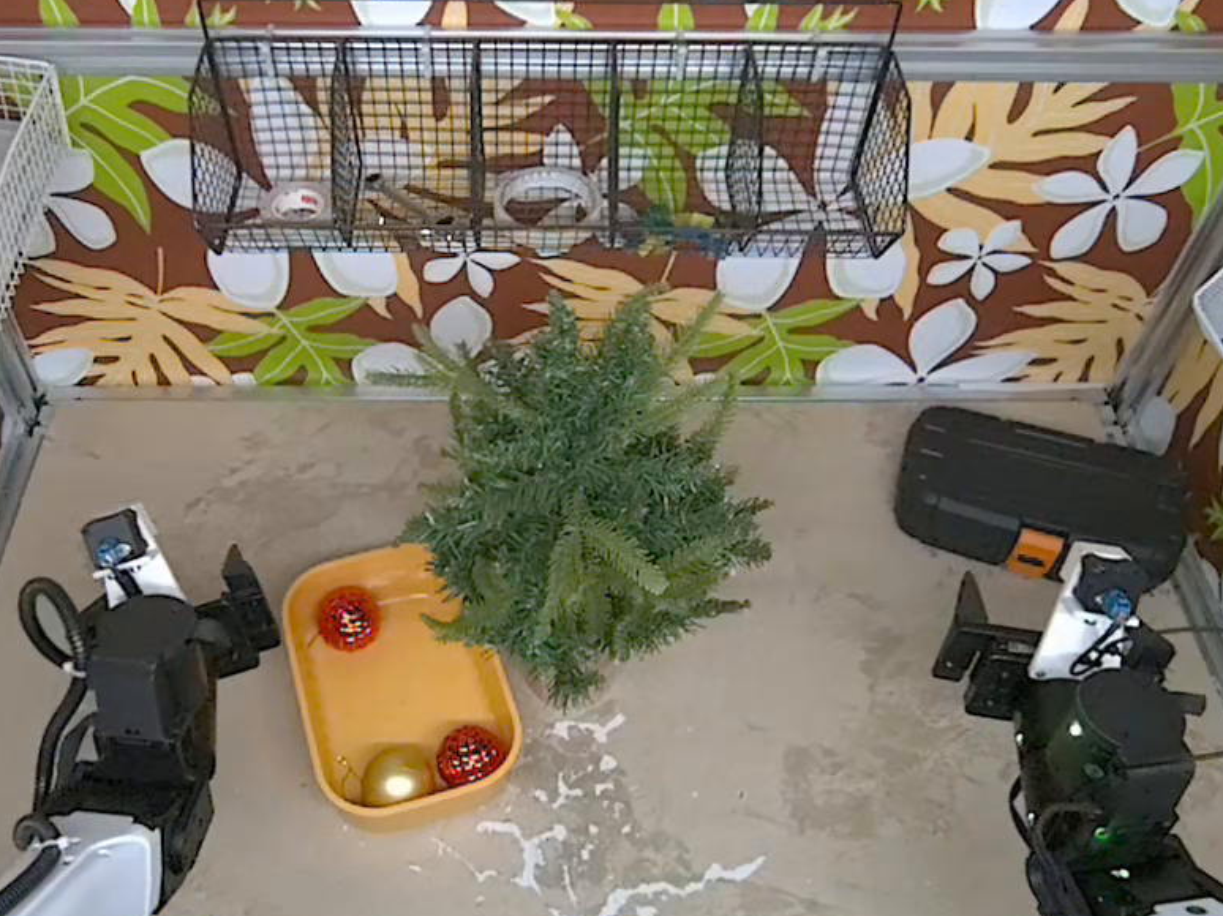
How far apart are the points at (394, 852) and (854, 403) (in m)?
0.671
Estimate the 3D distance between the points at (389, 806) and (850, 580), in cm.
48.1
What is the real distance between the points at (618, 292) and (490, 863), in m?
0.580
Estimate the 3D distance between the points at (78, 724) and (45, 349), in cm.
67.2
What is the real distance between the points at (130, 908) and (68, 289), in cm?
74.5
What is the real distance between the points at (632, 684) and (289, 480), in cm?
40.3
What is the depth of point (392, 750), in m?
0.933
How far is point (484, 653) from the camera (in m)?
0.808
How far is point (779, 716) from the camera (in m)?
0.990
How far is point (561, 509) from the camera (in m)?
0.790
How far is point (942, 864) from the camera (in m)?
0.923
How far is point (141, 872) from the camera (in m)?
0.612
